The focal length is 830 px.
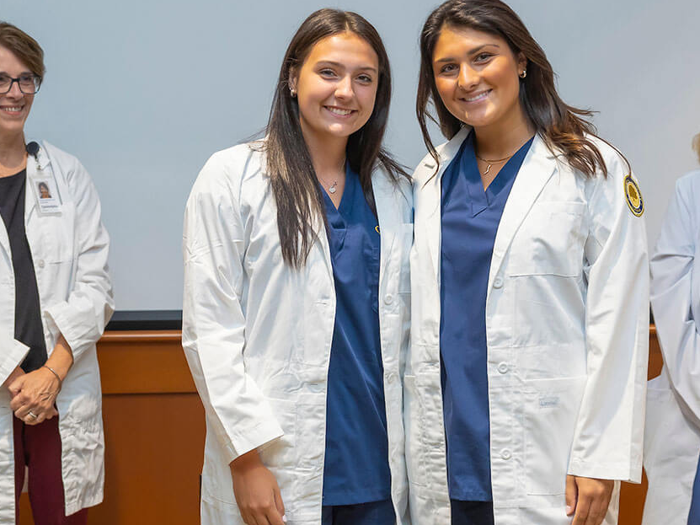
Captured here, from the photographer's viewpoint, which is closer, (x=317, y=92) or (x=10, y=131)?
(x=317, y=92)

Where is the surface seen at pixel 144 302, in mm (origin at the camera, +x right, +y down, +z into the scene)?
(-700, 136, 2897)

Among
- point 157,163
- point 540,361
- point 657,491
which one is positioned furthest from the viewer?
point 157,163

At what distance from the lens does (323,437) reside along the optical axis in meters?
1.54

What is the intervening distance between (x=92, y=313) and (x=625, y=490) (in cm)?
171

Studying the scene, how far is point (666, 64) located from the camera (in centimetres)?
288

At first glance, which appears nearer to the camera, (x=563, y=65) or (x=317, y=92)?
(x=317, y=92)

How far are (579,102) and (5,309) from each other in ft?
6.40

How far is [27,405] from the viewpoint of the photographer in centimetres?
215

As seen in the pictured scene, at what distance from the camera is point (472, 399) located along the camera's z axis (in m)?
1.55

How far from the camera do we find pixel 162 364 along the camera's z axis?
262 cm

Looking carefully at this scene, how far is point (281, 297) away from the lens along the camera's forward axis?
1561 mm

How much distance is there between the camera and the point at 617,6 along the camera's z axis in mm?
2893

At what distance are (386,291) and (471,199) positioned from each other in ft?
0.85

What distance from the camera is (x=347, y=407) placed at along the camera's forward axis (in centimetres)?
159

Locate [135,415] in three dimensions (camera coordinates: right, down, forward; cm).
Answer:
(-67, 48, 265)

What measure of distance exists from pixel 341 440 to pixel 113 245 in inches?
63.2

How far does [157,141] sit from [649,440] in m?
1.85

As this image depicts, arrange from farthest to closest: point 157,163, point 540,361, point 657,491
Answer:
point 157,163 → point 657,491 → point 540,361

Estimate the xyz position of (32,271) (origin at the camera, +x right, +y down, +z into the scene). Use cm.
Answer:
(-84, 3, 227)

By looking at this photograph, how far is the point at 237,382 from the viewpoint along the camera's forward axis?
1.51 metres

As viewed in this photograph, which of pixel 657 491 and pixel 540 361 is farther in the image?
pixel 657 491

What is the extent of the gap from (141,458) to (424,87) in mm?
1562
